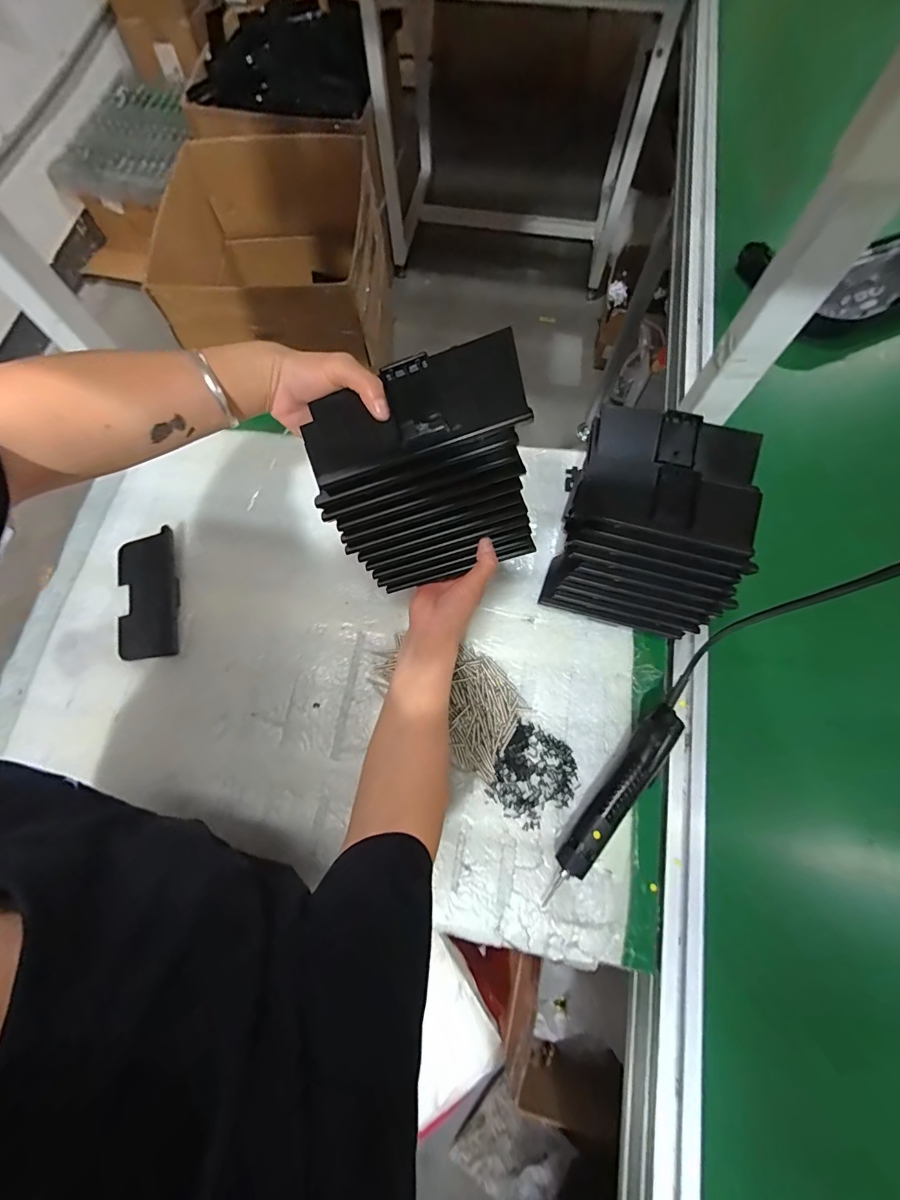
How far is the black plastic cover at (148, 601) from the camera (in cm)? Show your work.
Opposite edges: (161, 528), (163, 658)
Actual span across the view: about 16.5 cm
Apparent span = sqrt((163 - 161)^2 + (658 - 528)^2) = 130 px
Focal length: about 450 px
Depth = focal length * actual span / apparent span = 450 * 16.5 / 130 = 57.1 cm
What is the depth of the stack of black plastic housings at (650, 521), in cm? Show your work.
Opposite edges: (694, 415), (634, 629)
Actual span across the view: about 25.3 cm
Apparent span = sqrt((694 - 634)^2 + (629 - 415)^2) = 222 px
Depth = focal length * actual span / apparent span = 450 * 25.3 / 222 = 51.3 cm
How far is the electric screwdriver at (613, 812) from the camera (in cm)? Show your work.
Opposite edges: (675, 711), (542, 901)
Actual span across the view: about 24.6 cm
Apparent span = sqrt((675 - 542)^2 + (901 - 711)^2) = 232 px
Depth = focal length * actual span / apparent span = 450 * 24.6 / 232 = 47.7 cm
